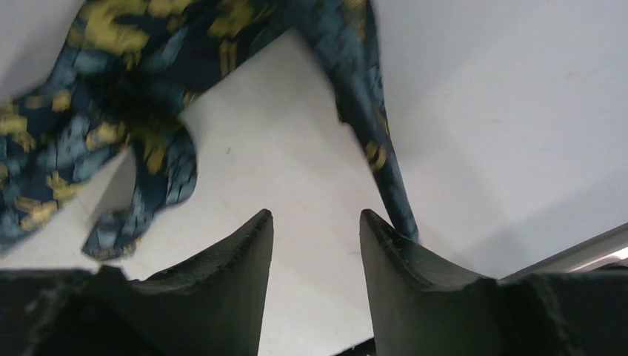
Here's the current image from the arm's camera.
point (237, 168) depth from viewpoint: 20 centimeters
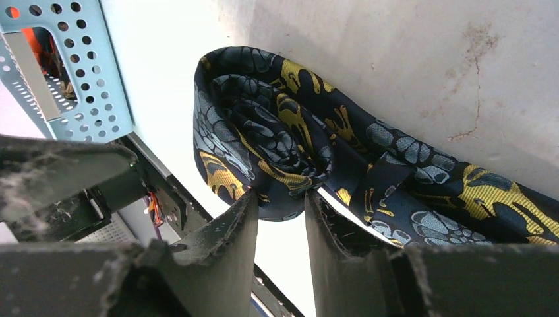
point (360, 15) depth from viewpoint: 12 centimeters
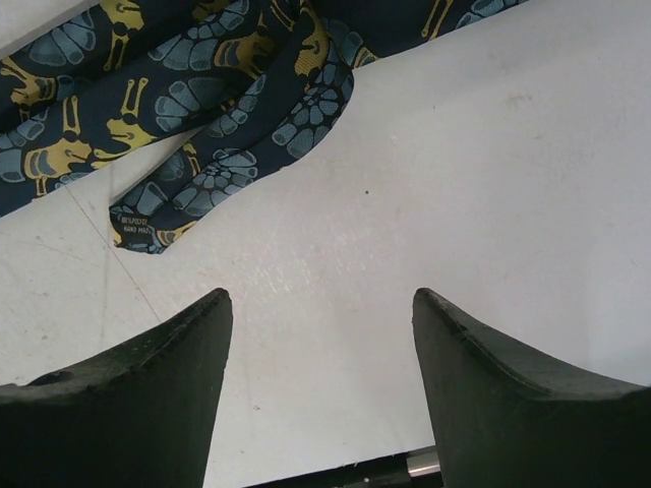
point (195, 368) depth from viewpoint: 11 centimeters
